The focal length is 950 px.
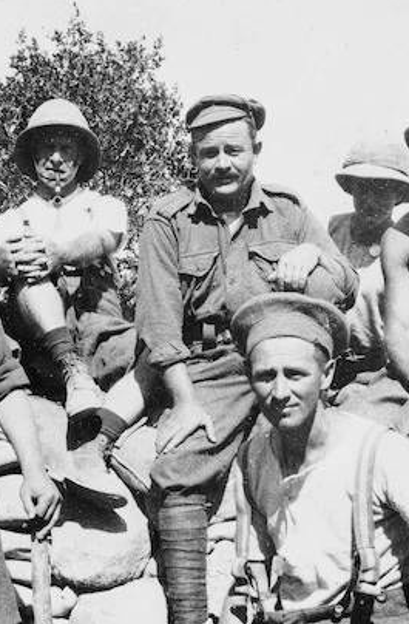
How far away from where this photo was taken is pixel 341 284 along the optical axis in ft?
13.3

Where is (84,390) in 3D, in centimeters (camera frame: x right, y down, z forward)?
(-52, 34, 410)

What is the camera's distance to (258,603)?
3349mm

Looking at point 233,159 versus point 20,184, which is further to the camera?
point 20,184

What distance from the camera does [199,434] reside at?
3830 mm

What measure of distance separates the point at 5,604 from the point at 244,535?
3.22ft

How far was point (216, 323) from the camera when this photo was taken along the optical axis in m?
4.15

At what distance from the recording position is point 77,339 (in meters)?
4.51

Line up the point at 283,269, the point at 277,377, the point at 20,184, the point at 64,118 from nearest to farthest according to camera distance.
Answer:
the point at 277,377, the point at 283,269, the point at 64,118, the point at 20,184

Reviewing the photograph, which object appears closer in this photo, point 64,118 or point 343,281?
point 343,281

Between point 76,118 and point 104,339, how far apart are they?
1.18 meters

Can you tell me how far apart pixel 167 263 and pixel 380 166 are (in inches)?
47.0

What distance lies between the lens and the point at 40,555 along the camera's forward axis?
3.75 meters

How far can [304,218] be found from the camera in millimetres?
4310

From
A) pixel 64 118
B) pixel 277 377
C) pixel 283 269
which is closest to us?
pixel 277 377

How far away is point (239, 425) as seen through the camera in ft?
12.7

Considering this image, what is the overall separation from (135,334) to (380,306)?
116cm

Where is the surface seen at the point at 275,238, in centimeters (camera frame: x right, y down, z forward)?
(32, -33, 427)

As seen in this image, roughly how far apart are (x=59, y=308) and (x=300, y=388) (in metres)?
1.55

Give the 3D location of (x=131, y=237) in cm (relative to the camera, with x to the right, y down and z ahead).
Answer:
(-80, -83, 1047)

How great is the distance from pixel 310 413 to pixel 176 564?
0.87 m

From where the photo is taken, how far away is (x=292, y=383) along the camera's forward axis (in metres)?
3.27

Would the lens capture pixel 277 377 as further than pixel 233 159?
No
